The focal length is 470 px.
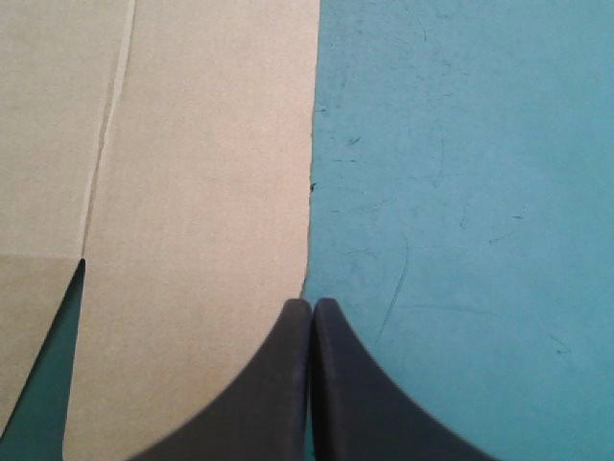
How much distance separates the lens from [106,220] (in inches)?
7.68

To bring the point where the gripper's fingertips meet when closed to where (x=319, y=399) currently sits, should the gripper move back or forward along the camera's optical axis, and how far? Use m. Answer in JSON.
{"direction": "back", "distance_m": 0.031}

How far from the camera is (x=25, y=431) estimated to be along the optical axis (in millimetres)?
179

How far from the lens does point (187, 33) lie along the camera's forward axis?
227 mm

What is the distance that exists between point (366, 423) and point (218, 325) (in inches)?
4.90

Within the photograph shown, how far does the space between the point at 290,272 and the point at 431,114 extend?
11.2 centimetres

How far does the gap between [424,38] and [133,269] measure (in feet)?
0.611

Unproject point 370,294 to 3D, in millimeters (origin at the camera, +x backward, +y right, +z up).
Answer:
(-218, 30, -40)

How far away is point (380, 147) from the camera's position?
23.6 cm

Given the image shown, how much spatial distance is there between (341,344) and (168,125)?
0.489 feet

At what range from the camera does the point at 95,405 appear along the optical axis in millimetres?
174

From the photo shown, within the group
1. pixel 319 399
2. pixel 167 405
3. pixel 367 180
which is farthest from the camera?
pixel 367 180

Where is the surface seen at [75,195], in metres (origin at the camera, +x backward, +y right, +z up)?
(-0.197, -0.095, 0.005)

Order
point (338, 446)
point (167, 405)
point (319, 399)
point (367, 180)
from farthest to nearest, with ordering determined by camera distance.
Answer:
1. point (367, 180)
2. point (167, 405)
3. point (319, 399)
4. point (338, 446)

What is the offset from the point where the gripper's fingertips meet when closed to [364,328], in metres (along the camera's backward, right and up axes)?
(-0.089, 0.025, -0.022)

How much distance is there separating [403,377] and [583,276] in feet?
0.320

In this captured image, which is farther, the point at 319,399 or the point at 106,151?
the point at 106,151

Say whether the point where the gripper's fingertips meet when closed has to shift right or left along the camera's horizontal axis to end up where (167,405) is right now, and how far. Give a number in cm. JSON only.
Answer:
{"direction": "left", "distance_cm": 5.2}

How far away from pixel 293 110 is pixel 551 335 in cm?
15.5

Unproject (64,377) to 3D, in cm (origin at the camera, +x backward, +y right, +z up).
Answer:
(-17.7, -8.9, -6.3)

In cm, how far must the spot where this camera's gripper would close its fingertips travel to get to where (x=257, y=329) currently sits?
6.9

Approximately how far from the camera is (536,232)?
8.93 inches

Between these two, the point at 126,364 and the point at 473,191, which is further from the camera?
the point at 473,191

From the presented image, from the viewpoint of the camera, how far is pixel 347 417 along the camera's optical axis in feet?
0.230

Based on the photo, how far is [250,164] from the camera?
0.209m

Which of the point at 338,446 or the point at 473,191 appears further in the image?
the point at 473,191

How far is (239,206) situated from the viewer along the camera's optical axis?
20.2cm
